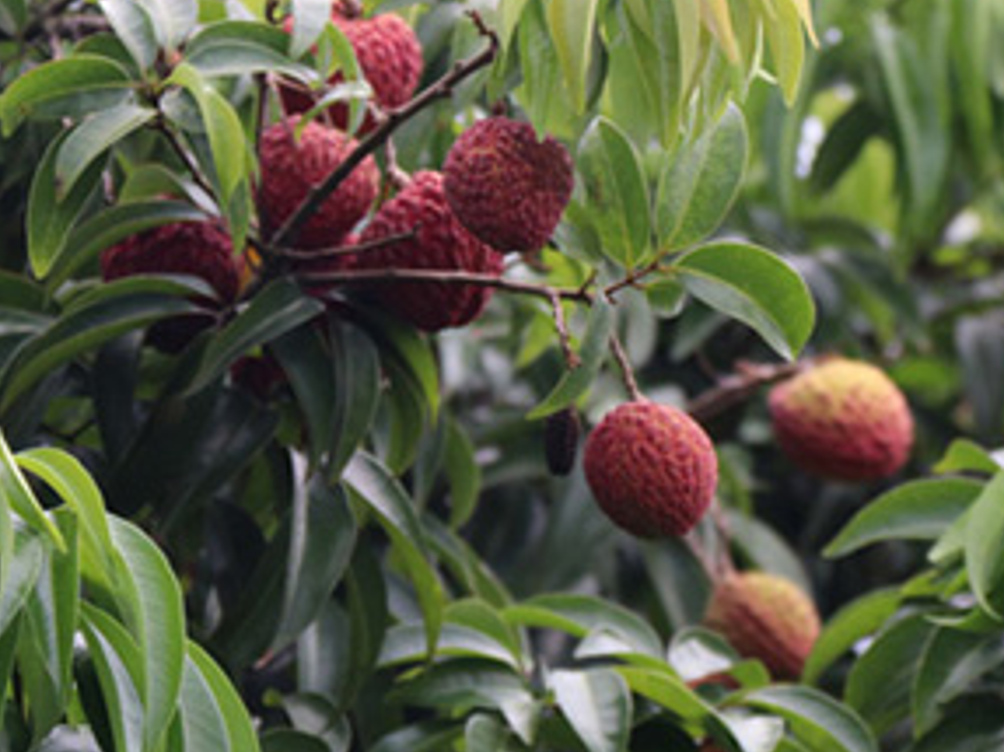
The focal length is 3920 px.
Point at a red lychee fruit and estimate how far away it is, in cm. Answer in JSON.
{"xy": [425, 253], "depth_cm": 86.9}
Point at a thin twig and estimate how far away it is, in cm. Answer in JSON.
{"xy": [435, 278], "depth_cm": 86.1}
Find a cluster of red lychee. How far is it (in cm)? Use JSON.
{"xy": [355, 222], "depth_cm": 88.5}
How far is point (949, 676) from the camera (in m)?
0.92
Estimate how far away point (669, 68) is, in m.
0.80
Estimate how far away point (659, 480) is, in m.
0.87
